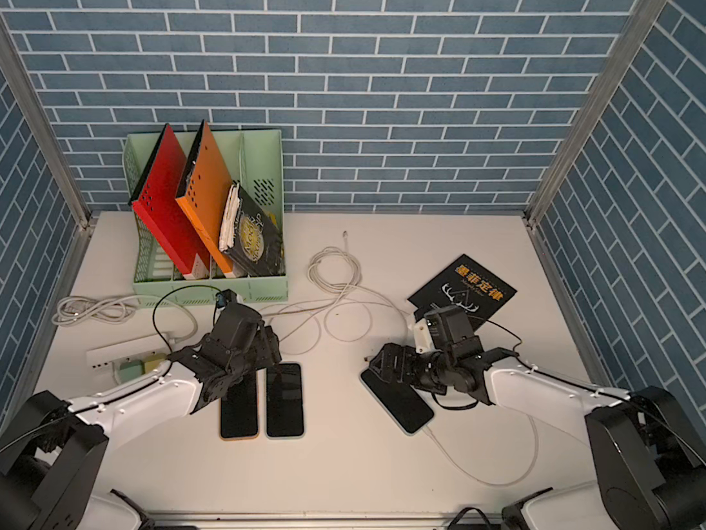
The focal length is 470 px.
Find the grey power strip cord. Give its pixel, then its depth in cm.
(114, 306), 99.3 cm
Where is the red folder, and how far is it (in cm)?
(155, 201), 86.6 cm
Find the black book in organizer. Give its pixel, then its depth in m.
(251, 242), 0.995 m
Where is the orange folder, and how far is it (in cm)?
(205, 179), 89.7 cm
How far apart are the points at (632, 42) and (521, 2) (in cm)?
23.7
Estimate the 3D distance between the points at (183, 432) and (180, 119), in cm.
65.6
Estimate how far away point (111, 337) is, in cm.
99.7
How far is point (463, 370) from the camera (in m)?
0.692
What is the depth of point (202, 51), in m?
0.938
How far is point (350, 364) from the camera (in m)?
0.950
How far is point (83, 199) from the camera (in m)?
1.228
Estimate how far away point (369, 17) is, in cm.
88.1
